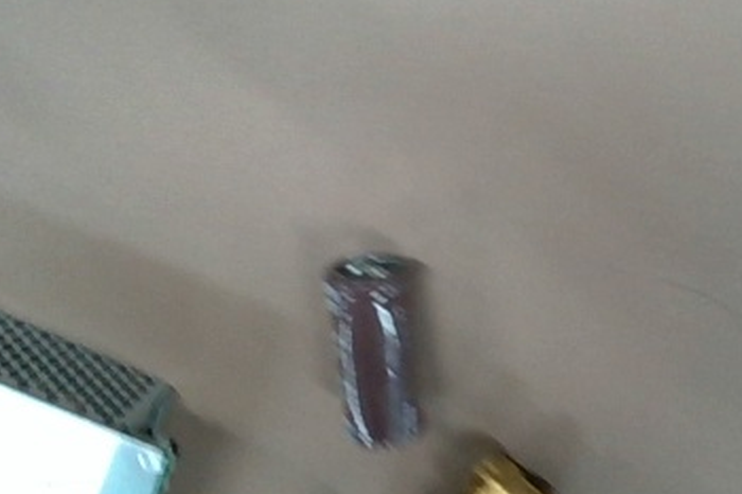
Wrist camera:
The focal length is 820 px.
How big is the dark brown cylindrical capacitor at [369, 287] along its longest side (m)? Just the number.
0.066

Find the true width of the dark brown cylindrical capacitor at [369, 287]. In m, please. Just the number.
0.027

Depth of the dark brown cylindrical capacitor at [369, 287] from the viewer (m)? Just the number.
0.268

